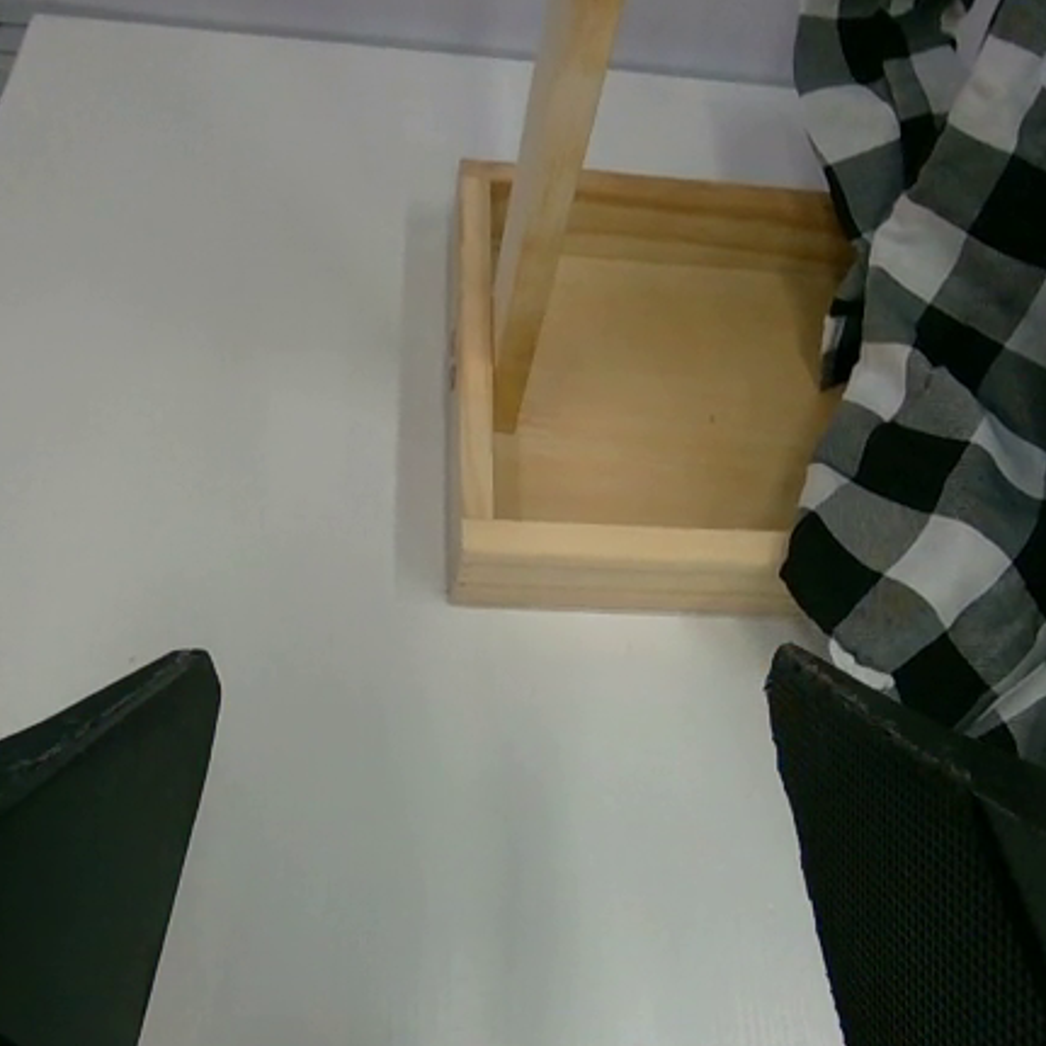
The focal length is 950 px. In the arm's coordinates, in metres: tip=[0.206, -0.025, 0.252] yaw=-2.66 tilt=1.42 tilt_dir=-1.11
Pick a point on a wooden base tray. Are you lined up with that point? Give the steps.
Wooden base tray: at (644, 481)
Spot straight below the gripper: (413, 937)
Error right in the picture ≈ 0.102 m
Error up in the picture ≈ 0.210 m
Picture right, in the arm's axes = (cos(yaw), sin(yaw)) = (cos(-2.66), sin(-2.66)) = (-0.886, -0.463)
Picture up, in the arm's axes = (-sin(yaw), cos(yaw)) = (0.463, -0.886)
Move = error right * picture right + error up * picture up = 0.102 * (-0.886, -0.463) + 0.210 * (0.463, -0.886) = (0.007, -0.233) m
Target = tip + move = (0.206, -0.025) + (0.007, -0.233) = (0.213, -0.258) m
Length of the move = sqrt(0.007^2 + (-0.233)^2) = 0.233 m
Lined up (within 0.02 m)? 0.233 >= 0.02, so no
